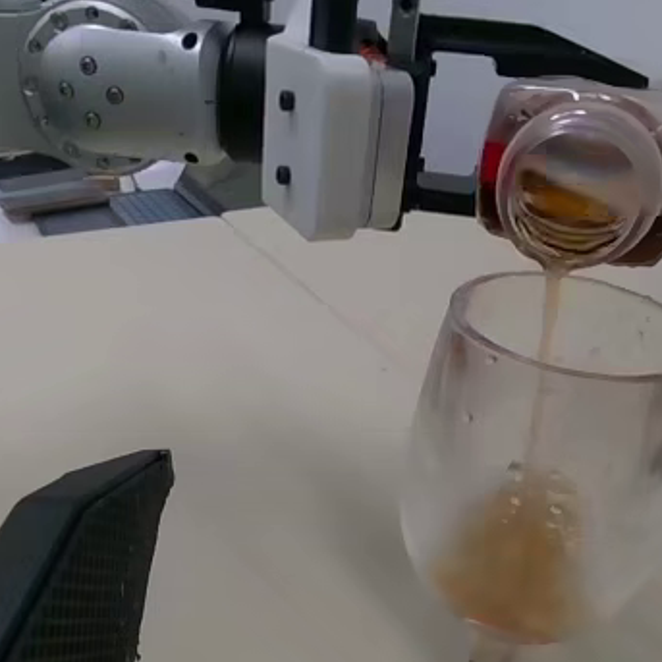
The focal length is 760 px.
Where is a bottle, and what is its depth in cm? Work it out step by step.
Position in the image: (585, 170)
Opposite edges: (584, 264), (594, 83)
Size in the image = sqrt((594 - 584)**2 + (264 - 83)**2) = 181 px
True size ~ 4.2 cm
Distance from the camera = focal length * true size / size in the image = 760 * 4.2 / 181 = 17.6 cm
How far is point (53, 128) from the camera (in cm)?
24.8
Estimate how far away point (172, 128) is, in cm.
24.3
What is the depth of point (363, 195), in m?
0.203
